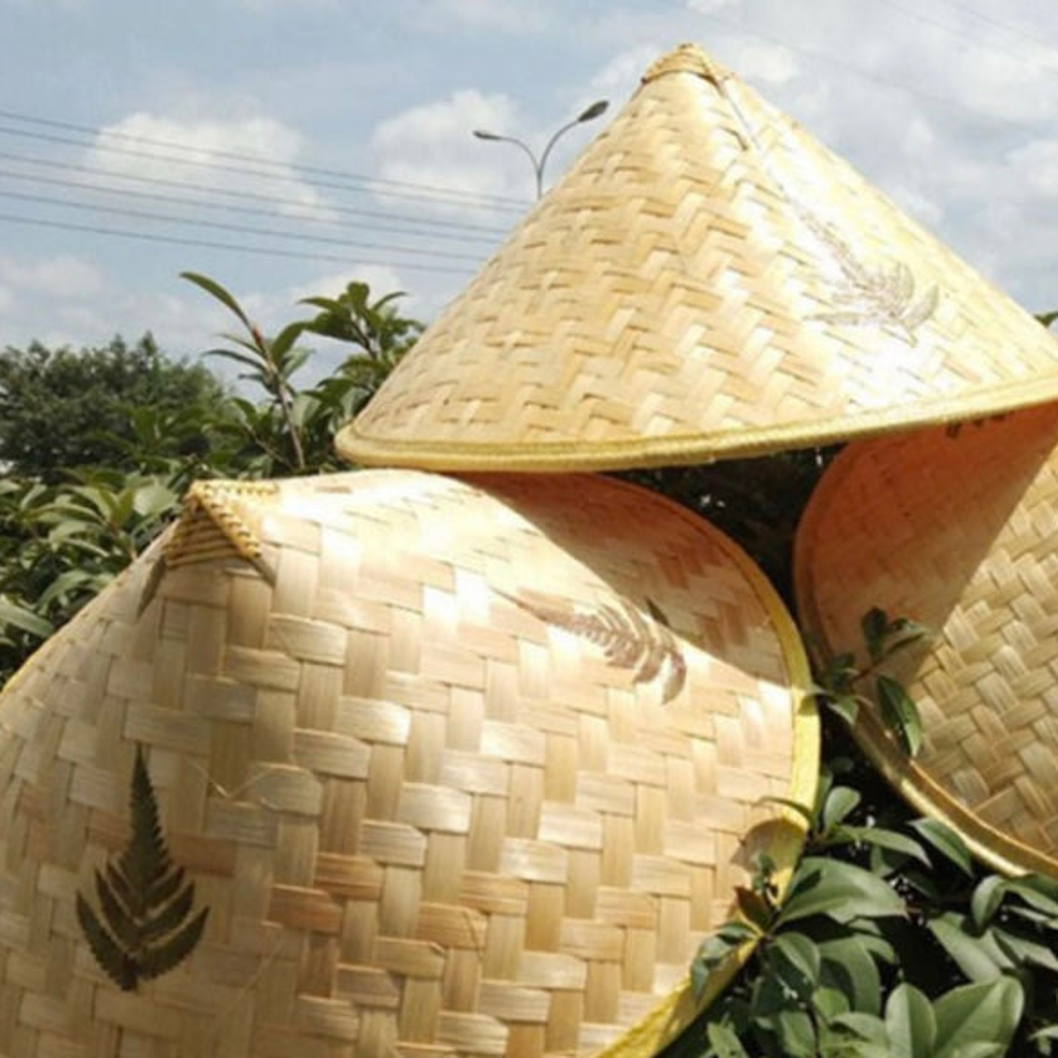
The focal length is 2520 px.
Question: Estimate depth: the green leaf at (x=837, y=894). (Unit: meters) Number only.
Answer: 1.19

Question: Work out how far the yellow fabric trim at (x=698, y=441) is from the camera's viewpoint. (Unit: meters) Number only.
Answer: 1.25

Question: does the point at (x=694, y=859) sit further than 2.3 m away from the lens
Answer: no

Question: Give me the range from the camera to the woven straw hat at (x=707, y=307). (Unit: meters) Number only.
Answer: 1.30

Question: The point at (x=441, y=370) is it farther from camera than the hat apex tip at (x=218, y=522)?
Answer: yes

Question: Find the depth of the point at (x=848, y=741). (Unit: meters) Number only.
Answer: 1.34

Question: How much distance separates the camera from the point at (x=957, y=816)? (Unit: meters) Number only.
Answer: 1.27

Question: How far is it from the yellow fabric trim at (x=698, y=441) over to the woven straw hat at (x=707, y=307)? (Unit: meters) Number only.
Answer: 0.09

